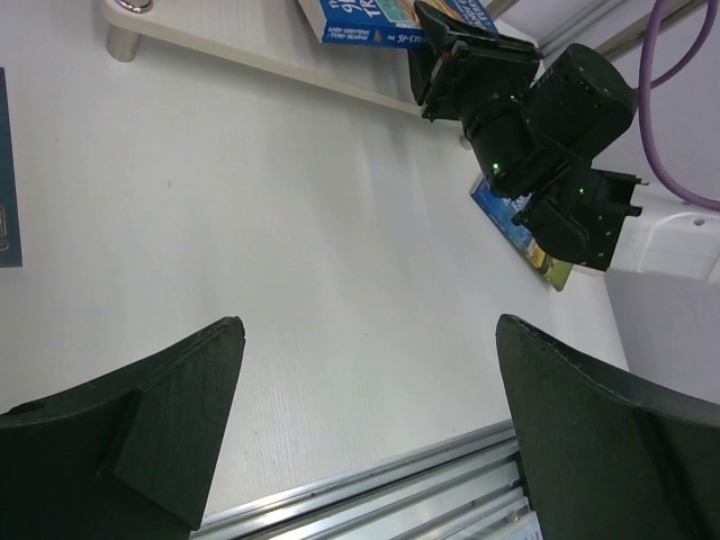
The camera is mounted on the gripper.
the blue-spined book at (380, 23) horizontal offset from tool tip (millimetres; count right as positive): 9
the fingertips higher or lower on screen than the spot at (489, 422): higher
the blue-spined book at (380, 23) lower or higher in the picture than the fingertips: higher
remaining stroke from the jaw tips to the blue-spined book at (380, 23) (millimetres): 346
